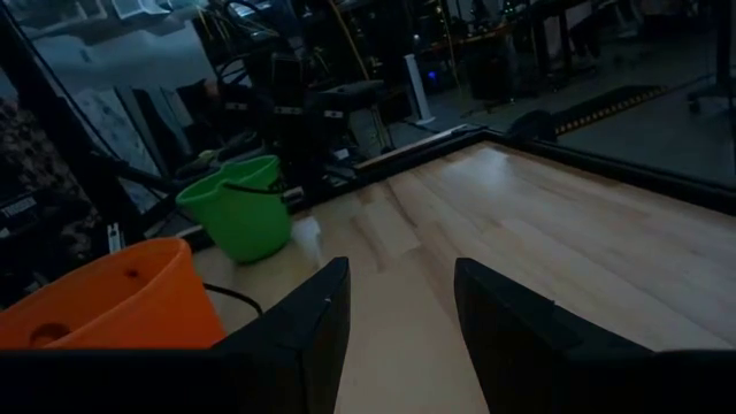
The real-world distance between the spot at pixel [404, 148] and the spot at pixel [566, 74] is approximately 4.689 m.
Looking through the camera, the spot at pixel [438, 294] is about 0.371 m away.
Comparing how far the spot at pixel [404, 148] and the spot at pixel [643, 67] are from the camera, the farther is the spot at pixel [643, 67].
In camera coordinates, the spot at pixel [599, 188] has a depth of 0.458 m.
The distance from the spot at pixel [207, 224] to the spot at pixel [599, 188] is 0.533 m.
The camera is separated from the spot at pixel [566, 74] by 4.595 m.
